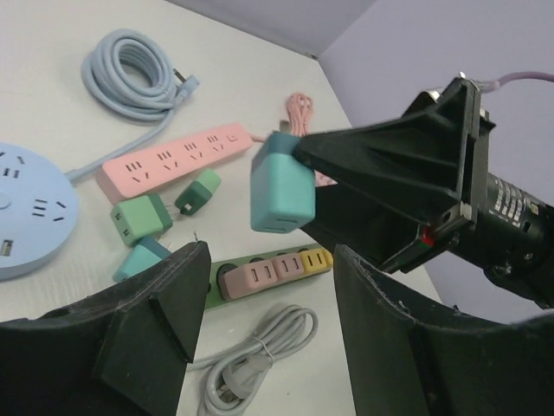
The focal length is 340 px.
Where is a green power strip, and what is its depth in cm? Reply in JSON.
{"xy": [214, 299], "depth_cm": 33.9}
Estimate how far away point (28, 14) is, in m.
0.374
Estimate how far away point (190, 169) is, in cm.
39.7
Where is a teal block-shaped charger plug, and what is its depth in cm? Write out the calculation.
Location: (281, 182)
Edge pixels: (282, 133), (282, 232)
Apparent size = 232 - 133 = 99 px
Actual size ≈ 5.1 cm
Depth = focal length · actual size / apparent size = 340 · 5.1 / 99 = 17.5 cm
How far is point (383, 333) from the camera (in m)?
0.073
